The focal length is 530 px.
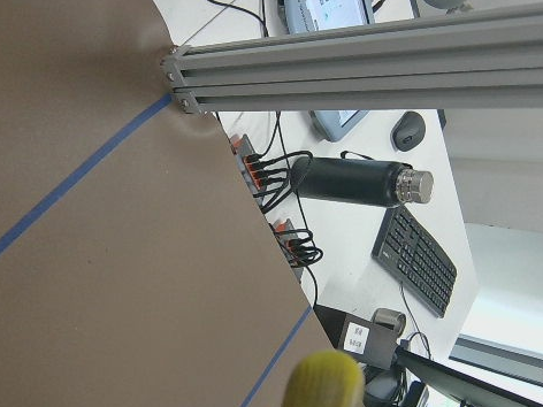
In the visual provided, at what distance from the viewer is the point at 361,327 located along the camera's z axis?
1.007 meters

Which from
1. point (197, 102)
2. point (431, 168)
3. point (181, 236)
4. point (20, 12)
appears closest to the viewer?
point (20, 12)

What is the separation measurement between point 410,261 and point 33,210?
96.9 centimetres

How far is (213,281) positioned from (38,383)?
22.7 cm

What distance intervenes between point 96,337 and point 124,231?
0.358 feet

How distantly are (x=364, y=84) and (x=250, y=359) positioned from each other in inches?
16.88

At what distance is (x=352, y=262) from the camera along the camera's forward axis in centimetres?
108.7

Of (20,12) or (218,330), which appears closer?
(20,12)

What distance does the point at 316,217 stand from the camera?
0.974 meters

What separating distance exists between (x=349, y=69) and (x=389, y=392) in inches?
37.25

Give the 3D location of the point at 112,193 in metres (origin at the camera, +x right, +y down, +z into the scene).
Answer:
(-0.157, -0.010, 0.521)

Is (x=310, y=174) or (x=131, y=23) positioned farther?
(x=310, y=174)

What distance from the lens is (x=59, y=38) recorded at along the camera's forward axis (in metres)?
0.464

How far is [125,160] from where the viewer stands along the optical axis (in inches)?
20.85

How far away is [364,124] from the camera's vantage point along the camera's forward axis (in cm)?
106.3

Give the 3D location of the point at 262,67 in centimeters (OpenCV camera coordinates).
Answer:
(-0.8, -12.0, 47.4)

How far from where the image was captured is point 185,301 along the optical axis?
61.1 centimetres

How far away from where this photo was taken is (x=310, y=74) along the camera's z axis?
44.6 centimetres

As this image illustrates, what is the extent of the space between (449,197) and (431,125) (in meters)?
0.240

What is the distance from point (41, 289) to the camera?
476 millimetres

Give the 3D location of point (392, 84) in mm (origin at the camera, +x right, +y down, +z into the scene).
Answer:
(92, -90, 409)

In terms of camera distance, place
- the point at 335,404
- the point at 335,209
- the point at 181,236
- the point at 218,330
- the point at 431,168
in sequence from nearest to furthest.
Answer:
the point at 335,404 → the point at 181,236 → the point at 218,330 → the point at 335,209 → the point at 431,168

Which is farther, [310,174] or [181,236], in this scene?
[310,174]
